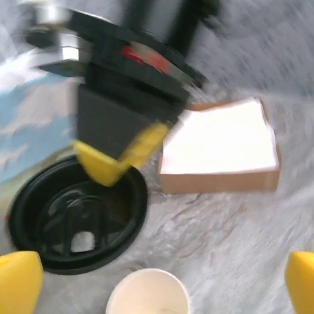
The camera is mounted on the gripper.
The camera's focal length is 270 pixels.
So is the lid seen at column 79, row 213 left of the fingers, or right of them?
left

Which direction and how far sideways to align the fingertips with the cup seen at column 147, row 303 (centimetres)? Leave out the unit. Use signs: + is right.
-1.7

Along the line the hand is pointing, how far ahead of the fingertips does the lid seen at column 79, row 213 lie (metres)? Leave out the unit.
0.094

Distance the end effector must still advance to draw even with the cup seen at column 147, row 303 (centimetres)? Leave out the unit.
15.6

